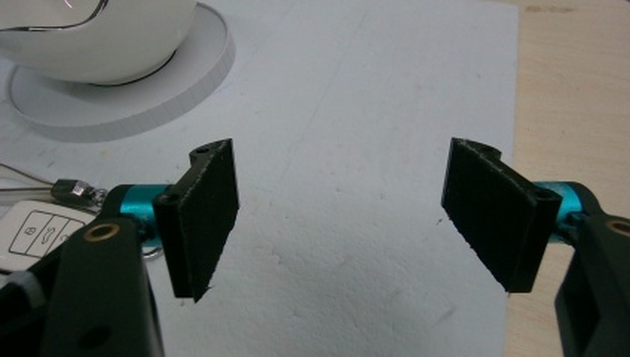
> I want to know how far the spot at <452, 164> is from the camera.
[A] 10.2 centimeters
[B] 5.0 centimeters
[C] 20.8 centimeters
[A]
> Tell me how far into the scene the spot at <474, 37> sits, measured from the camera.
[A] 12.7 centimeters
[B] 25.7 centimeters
[B]
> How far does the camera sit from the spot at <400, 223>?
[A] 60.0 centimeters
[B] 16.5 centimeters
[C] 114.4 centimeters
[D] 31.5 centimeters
[B]
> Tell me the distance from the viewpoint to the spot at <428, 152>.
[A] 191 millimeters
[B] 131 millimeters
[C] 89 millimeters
[A]
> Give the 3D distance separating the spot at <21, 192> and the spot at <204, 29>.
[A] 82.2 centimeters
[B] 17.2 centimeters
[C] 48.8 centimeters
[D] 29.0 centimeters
[B]
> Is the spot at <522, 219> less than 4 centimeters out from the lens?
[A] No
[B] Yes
[A]
